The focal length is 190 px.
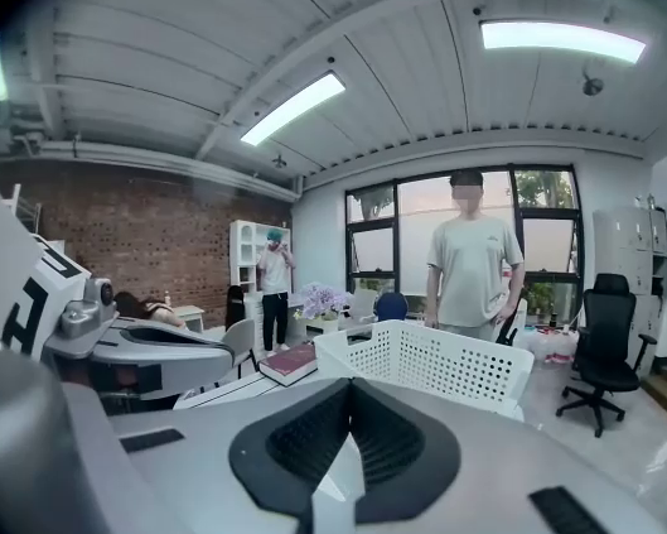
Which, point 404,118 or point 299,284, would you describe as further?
point 299,284

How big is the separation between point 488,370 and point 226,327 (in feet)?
10.267

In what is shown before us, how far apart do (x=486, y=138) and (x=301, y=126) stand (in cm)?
222.0

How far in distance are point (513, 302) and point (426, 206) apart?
2.076 meters

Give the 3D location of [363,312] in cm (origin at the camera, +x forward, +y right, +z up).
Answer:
(255.0, 41.2, -62.5)

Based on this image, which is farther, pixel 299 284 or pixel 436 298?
pixel 299 284

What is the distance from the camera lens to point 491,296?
2.766 ft

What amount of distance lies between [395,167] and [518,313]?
2.431 m

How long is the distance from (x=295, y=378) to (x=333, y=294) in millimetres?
302

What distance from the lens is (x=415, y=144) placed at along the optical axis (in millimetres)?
2220

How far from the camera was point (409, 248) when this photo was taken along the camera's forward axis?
269.8 cm

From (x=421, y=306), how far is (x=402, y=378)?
2413mm

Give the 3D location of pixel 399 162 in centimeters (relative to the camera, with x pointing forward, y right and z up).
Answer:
(249.9, 90.6, 153.0)

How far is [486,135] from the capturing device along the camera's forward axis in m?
1.655

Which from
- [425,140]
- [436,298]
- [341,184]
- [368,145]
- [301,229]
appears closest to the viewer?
[436,298]

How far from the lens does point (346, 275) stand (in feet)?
10.743

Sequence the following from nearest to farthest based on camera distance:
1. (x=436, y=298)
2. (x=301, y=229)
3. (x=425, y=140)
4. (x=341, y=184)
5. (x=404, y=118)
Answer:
1. (x=436, y=298)
2. (x=404, y=118)
3. (x=425, y=140)
4. (x=341, y=184)
5. (x=301, y=229)

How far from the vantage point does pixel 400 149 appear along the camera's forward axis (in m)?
2.352

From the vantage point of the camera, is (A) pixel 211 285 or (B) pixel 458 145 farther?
(A) pixel 211 285

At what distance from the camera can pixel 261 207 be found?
3.266 m

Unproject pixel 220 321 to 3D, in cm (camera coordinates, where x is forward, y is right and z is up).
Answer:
(264.6, -173.9, -78.4)

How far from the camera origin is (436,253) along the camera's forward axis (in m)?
1.019

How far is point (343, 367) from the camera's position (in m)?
0.267
